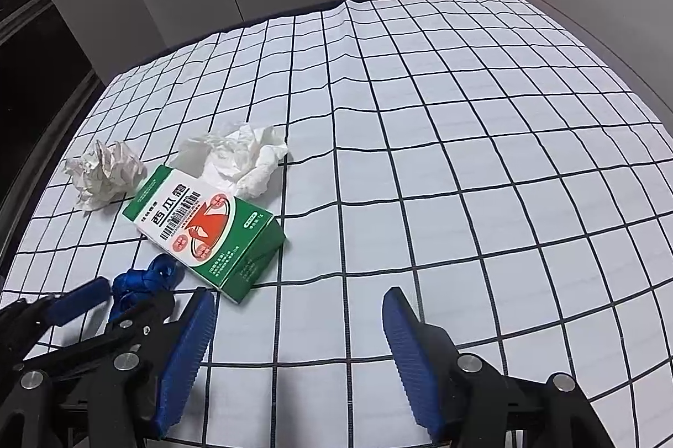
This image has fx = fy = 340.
Q: I want to know how far the carton at 220,235 is from the camera. In inches, please.
A: The camera is 7.5 inches from the carton at 220,235.
Q: For a two-finger grasp, how wide is the carton at 220,235 (inches)?
A: 2.0 inches, roughly.
Q: the black grid at 469,161 vs the white tissue wad at 104,173, which is further away
A: Looks like the white tissue wad.
